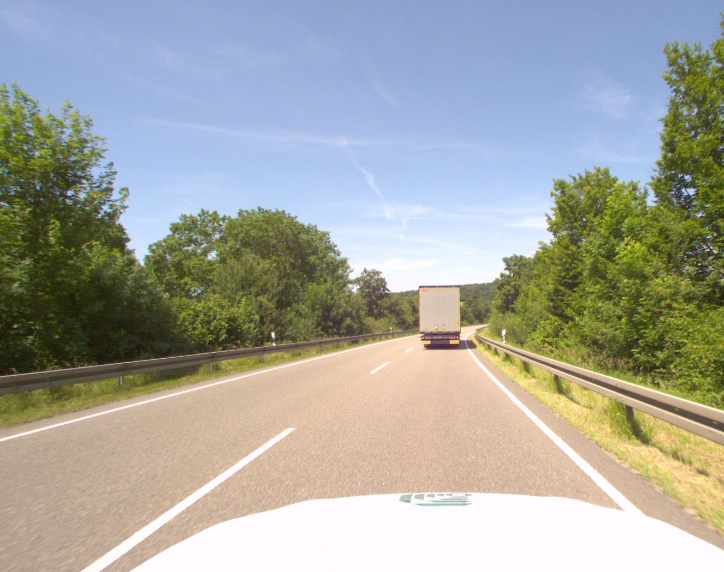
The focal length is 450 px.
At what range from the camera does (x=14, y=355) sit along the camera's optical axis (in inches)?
537

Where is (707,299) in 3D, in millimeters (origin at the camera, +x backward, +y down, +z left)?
(-10396, 323, -8977)

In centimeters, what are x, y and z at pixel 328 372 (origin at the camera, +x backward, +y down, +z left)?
(-1502, 287, 97)

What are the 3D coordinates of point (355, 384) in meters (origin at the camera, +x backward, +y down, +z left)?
(-11.73, 2.58, 0.08)

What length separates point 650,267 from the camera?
11.5 metres

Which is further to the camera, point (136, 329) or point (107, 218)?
point (136, 329)

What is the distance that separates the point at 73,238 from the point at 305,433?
11.6 meters

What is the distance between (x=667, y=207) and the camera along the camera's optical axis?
12581mm

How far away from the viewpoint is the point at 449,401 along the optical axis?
8709mm

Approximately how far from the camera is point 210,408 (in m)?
8.80

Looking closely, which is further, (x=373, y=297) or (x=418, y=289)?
(x=373, y=297)

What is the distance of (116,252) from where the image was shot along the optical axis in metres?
19.7

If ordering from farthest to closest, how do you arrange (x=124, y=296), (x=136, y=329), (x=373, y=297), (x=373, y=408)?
1. (x=373, y=297)
2. (x=136, y=329)
3. (x=124, y=296)
4. (x=373, y=408)

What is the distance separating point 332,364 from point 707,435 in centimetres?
1545

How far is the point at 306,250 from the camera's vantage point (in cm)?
4568

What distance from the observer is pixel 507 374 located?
42.2 ft

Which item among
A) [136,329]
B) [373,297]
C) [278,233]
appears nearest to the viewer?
[136,329]

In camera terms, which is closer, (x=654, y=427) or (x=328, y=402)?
(x=654, y=427)

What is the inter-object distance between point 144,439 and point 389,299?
234 ft

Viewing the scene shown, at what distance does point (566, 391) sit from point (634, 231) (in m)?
6.71

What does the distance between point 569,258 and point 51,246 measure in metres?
20.0

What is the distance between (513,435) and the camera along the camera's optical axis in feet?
18.7

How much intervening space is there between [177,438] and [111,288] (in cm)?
1128
